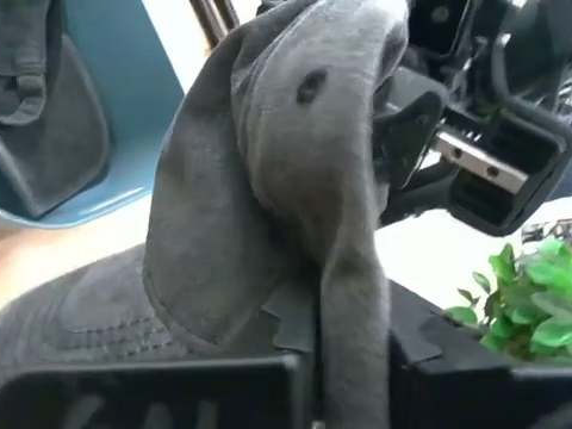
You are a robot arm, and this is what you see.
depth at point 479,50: 7.9 inches
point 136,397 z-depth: 1.4 inches
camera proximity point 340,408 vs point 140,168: point 340,408
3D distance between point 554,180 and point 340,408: 6.7 inches
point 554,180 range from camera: 6.9 inches
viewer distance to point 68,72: 14.3 inches
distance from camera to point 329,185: 3.4 inches
